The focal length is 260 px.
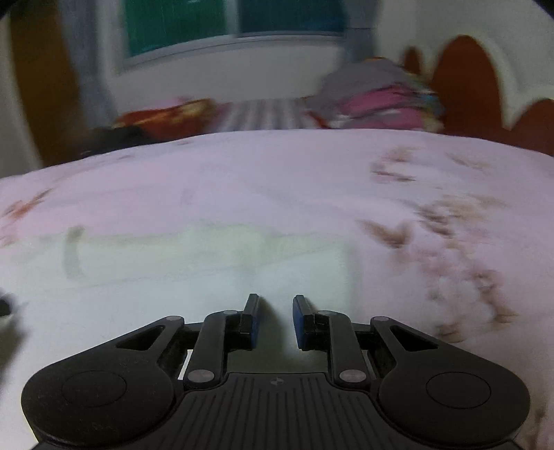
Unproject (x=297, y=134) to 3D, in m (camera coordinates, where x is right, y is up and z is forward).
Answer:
(0.030, 0.149, 0.345)

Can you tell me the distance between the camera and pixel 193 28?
1197 millimetres

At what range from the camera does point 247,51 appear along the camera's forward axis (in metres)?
1.326

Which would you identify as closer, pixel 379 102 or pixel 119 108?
pixel 379 102

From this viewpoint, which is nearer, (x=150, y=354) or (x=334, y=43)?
(x=150, y=354)

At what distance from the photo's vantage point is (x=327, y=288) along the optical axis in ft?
0.506

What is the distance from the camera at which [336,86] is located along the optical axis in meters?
1.160

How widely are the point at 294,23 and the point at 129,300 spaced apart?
179.2cm

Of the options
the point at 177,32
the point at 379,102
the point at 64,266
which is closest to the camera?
the point at 64,266

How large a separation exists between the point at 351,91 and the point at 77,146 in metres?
1.295

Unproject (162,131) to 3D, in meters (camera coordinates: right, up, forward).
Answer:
(-0.484, 0.457, 0.948)

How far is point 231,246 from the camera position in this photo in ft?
0.630

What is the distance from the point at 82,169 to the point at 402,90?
1208 millimetres

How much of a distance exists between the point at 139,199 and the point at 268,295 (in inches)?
7.72

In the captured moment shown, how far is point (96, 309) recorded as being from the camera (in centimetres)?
15.0

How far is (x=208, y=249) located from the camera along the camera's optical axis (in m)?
0.192

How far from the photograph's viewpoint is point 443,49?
0.834m

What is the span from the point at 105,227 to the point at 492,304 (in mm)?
360

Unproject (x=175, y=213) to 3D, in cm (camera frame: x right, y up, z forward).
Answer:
(-9.5, 2.4, 22.9)

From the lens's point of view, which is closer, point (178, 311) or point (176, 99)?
point (178, 311)

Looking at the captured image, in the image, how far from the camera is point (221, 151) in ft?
1.050

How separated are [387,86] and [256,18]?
3.246ft

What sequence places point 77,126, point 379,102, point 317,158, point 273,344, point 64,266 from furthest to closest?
point 77,126 > point 379,102 > point 317,158 > point 64,266 > point 273,344
